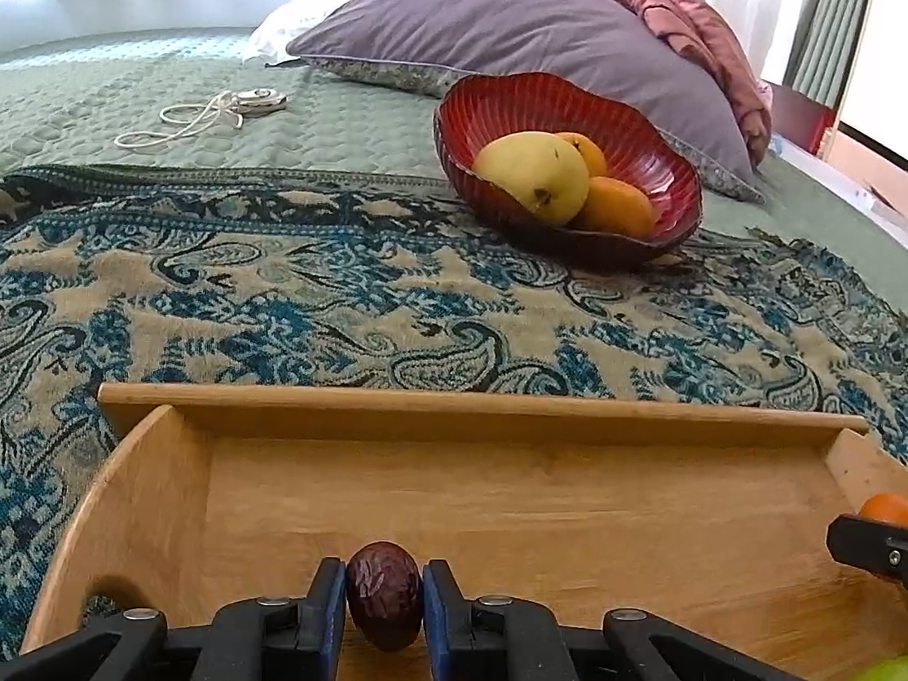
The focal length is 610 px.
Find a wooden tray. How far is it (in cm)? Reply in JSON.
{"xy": [473, 410], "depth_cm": 22.0}
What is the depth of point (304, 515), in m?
0.195
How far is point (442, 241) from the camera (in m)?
0.368
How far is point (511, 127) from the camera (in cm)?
43.8
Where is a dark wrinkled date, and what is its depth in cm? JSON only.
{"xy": [384, 594], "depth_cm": 14.1}
